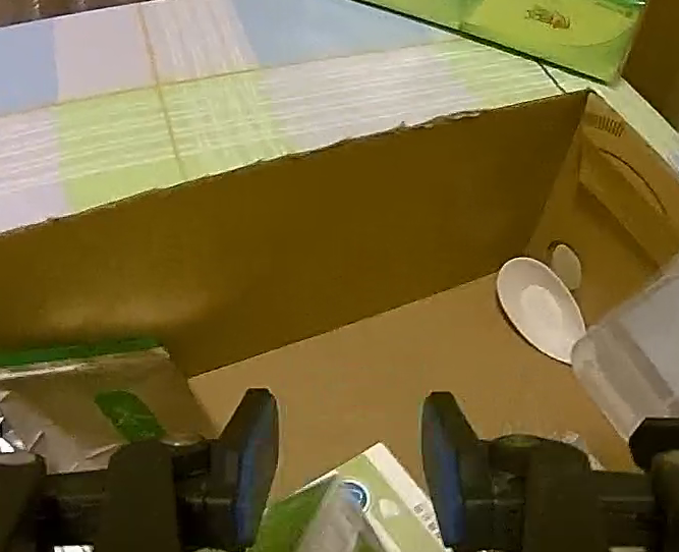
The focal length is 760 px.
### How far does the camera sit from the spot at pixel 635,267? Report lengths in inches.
around 12.8 in

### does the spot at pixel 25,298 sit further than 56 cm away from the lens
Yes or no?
no

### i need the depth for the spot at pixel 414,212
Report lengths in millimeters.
around 322 mm

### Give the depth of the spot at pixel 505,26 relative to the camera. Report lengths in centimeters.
around 53.7 cm

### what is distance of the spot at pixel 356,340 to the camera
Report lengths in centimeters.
around 36.7 cm

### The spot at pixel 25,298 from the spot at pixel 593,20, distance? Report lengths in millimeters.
around 441 mm

